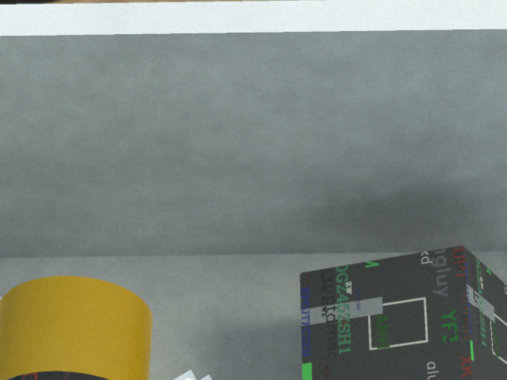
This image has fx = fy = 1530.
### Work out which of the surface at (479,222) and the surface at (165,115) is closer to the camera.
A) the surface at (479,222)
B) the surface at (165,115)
B

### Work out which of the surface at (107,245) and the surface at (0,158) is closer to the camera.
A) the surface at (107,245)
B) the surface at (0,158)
B

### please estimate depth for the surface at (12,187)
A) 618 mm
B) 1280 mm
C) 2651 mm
A

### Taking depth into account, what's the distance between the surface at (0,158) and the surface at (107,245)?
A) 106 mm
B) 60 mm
A

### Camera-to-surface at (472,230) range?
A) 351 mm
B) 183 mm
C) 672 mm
C

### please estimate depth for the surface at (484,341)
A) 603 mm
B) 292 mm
A

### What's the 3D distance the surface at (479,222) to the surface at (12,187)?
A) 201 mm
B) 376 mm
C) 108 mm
A

